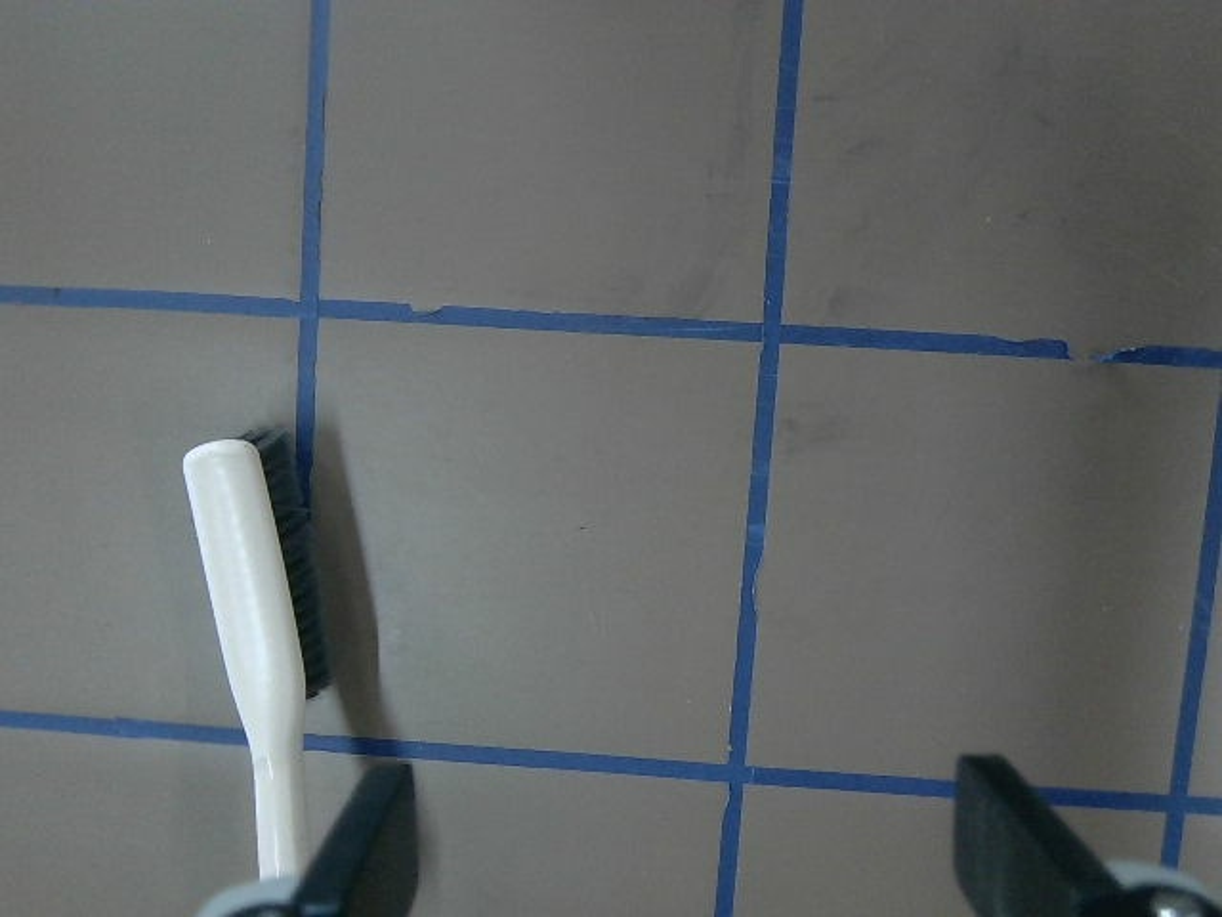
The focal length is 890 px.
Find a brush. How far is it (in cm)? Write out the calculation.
Location: (249, 507)
Edges: (235, 439), (303, 794)
Span in pixels = sqrt((303 - 235)^2 + (794 - 439)^2) = 361 px
Real span ≈ 17.9 cm
Depth = focal length * real span / span in pixels = 890 * 17.9 / 361 = 44.1 cm
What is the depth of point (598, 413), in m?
0.469
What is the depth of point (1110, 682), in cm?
47.1
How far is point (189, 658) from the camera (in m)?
0.491
